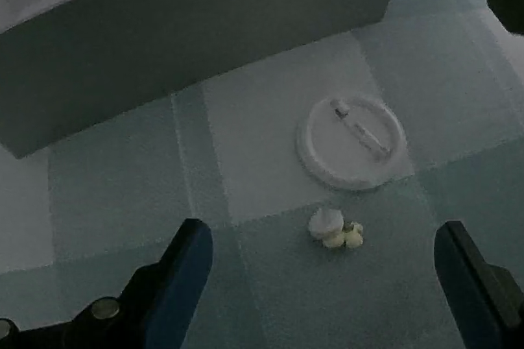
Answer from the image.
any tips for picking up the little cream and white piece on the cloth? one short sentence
Grip it lightly, since it's small and could slip or get damaged.

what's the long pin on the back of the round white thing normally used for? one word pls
Fastening

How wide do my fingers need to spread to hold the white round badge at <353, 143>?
About 4.2 cm.

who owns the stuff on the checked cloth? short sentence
I can't tell who owns it from the photo.

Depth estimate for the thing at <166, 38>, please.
About 12.9 cm.

